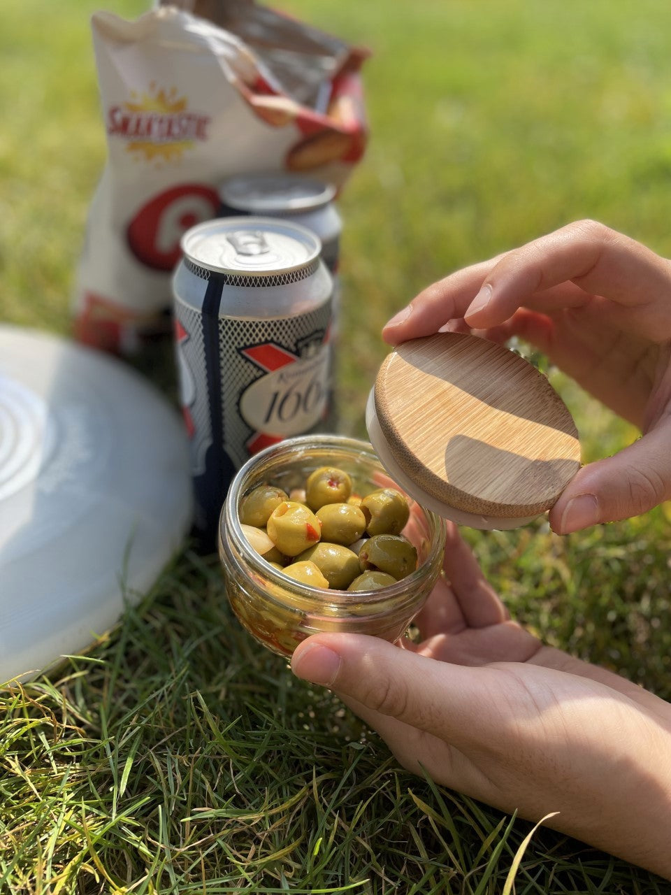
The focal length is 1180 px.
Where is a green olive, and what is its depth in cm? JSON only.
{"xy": [334, 563], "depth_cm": 43.1}
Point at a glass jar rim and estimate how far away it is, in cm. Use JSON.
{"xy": [300, 587], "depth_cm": 40.7}
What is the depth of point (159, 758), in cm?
43.6
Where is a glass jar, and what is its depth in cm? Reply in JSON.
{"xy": [298, 600], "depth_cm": 41.2}
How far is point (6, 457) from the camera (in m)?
0.53
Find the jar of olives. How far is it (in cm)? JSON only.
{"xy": [321, 560], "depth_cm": 43.2}
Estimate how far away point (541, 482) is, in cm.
41.2
